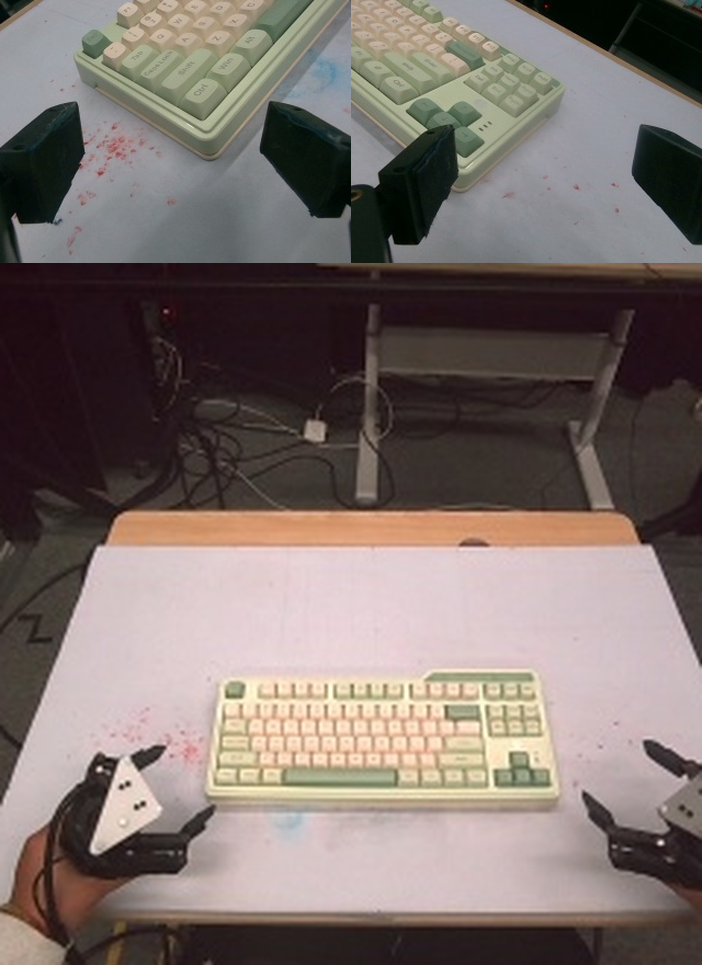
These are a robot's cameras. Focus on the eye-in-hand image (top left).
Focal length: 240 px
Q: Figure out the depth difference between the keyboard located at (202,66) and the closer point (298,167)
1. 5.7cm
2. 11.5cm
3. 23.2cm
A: 1
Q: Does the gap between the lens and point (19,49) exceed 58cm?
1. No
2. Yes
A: 1
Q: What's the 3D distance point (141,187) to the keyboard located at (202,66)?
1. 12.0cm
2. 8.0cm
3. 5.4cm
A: 2
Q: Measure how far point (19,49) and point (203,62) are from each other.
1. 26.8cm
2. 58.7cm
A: 1
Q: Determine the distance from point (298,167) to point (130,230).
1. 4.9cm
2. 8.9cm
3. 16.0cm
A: 2
